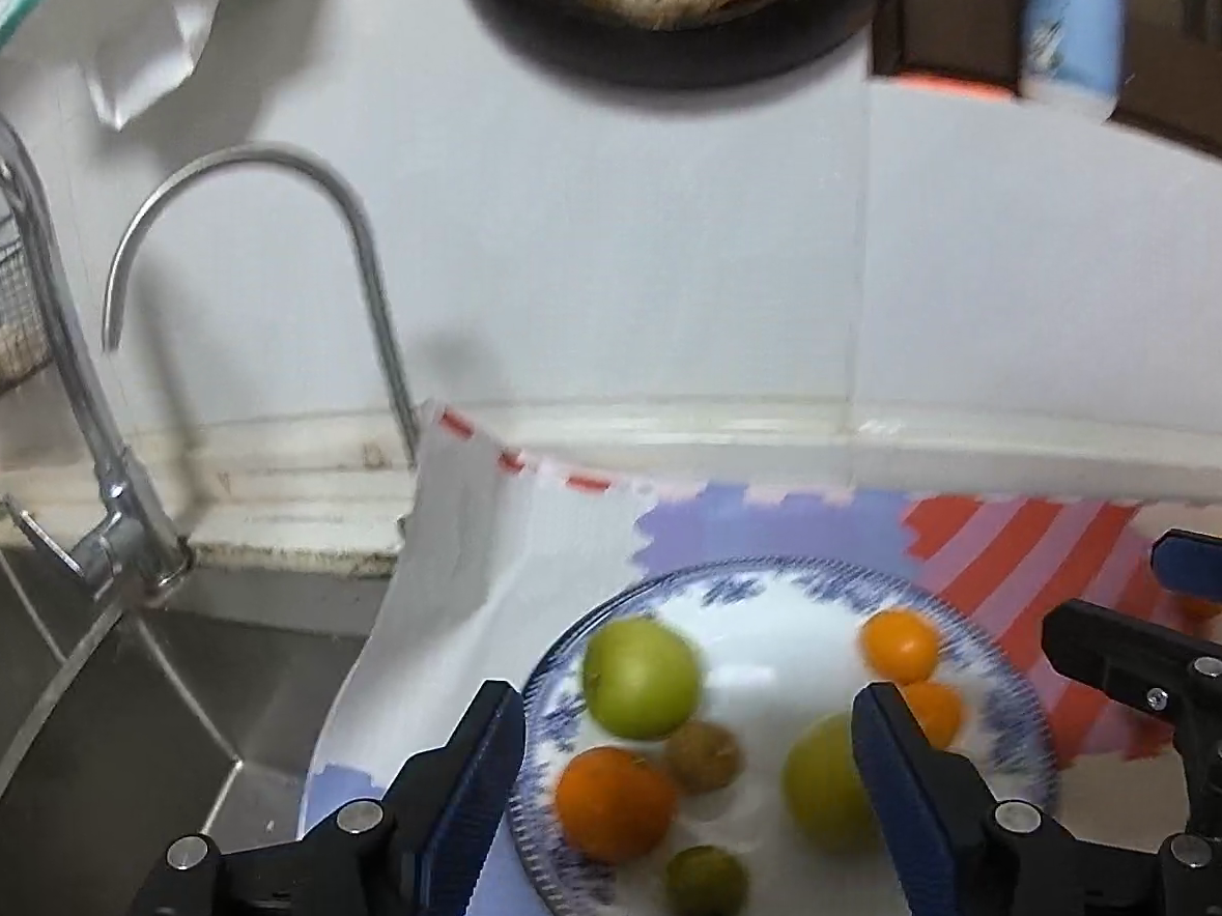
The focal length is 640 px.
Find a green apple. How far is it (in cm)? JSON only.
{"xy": [641, 669], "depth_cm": 22.7}
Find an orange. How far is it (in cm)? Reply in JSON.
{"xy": [618, 801], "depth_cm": 19.1}
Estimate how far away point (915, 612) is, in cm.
26.5
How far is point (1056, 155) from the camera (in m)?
0.255
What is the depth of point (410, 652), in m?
0.282
